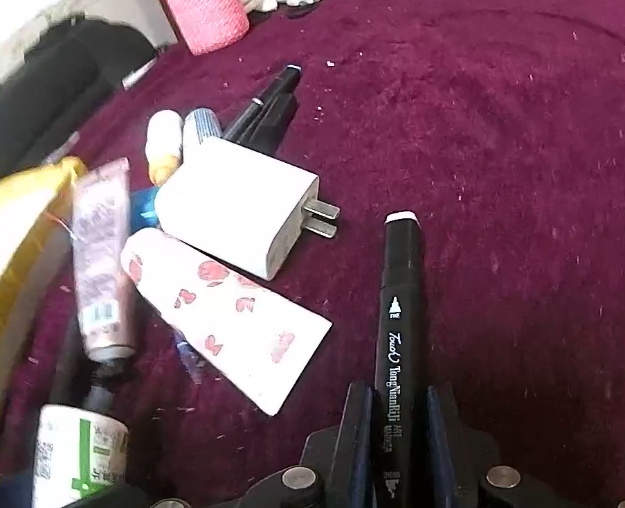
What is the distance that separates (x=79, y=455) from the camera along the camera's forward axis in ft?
0.352

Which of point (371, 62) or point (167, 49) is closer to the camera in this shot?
point (371, 62)

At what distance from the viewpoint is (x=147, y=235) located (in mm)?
178

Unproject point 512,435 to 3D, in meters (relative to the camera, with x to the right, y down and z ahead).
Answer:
(0.056, 0.052, 0.105)

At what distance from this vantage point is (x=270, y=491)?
0.072m

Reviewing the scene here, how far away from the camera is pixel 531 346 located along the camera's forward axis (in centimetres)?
12.1

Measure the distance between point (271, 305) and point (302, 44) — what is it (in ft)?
0.972

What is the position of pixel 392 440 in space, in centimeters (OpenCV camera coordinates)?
(2.0, 4.8, 10.2)

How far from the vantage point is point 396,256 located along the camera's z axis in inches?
5.80

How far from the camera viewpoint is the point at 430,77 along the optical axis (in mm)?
251

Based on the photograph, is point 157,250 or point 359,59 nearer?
point 157,250

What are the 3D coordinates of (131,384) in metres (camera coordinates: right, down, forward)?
(-0.081, 0.054, 0.169)

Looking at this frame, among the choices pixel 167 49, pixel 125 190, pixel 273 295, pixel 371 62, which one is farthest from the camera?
pixel 167 49

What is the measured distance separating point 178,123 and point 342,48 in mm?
146

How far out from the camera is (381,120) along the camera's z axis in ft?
0.763

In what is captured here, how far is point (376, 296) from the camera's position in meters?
0.154

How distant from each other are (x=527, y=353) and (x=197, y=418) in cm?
11.9

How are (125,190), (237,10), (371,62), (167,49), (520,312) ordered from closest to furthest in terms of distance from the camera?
1. (520,312)
2. (125,190)
3. (371,62)
4. (237,10)
5. (167,49)

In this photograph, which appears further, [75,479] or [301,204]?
[301,204]

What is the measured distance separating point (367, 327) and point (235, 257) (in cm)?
6.2

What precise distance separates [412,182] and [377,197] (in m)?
0.018

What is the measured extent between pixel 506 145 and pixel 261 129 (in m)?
0.133

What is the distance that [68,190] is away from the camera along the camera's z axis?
0.259 meters
